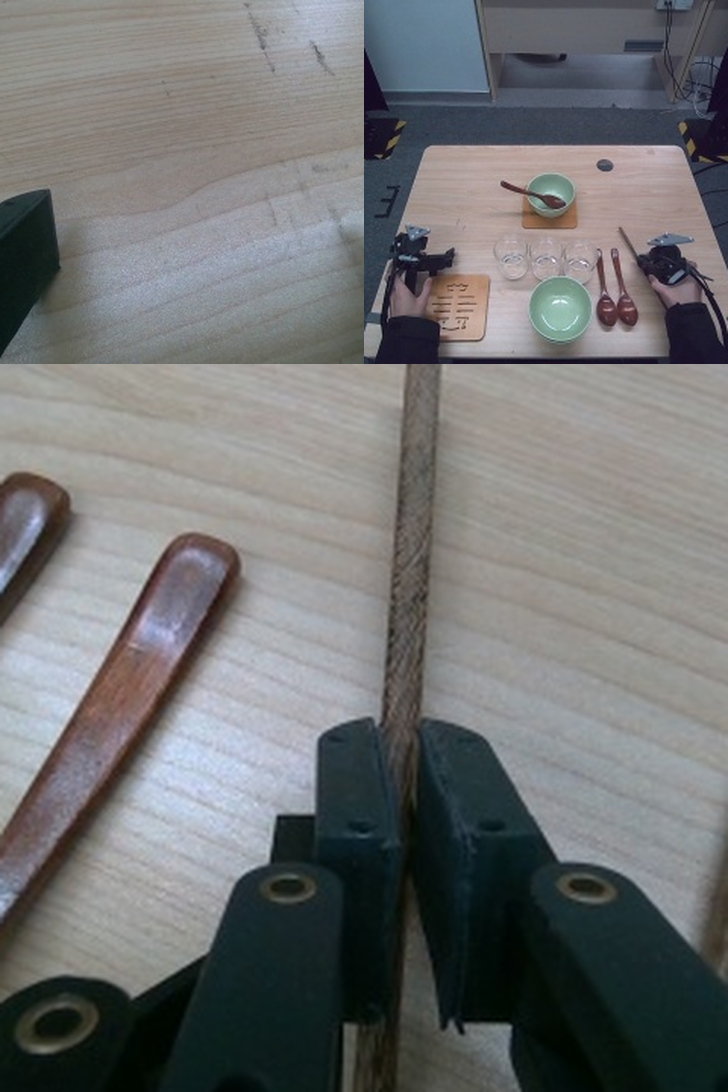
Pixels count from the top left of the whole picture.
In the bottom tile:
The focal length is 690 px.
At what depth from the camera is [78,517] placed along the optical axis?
144mm

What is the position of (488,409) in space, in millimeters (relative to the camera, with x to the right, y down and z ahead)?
(28, -71, 156)

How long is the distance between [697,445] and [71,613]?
0.451ft

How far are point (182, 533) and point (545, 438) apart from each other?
0.081 metres

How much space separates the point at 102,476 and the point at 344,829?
0.113 meters

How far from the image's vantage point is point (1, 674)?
0.426ft

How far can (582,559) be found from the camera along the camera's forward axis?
14.1 centimetres

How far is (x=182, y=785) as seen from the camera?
122 millimetres

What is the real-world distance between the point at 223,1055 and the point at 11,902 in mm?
73

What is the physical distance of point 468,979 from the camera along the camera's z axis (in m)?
0.077

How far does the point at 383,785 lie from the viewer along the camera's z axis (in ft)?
0.279

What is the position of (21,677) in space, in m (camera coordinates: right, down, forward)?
(-0.066, -0.010, 0.130)

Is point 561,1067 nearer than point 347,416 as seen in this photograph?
Yes

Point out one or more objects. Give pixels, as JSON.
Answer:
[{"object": "single dark wooden chopstick", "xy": [404, 543]}]

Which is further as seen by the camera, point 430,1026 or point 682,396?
point 682,396

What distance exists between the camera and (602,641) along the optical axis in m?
0.133

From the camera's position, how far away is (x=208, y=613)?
129mm

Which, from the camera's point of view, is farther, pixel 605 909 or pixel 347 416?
pixel 347 416
